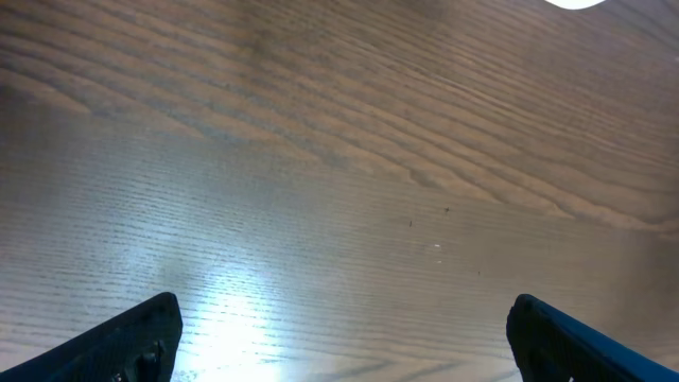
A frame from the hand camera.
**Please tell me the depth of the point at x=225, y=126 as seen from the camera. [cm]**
~25.3 cm

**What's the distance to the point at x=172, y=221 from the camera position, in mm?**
~258 mm

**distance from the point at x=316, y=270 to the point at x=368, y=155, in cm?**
~10.8 cm

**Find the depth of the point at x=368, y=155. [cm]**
~28.8 cm

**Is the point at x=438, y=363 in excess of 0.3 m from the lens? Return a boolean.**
true

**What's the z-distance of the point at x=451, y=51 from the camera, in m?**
~0.288 m

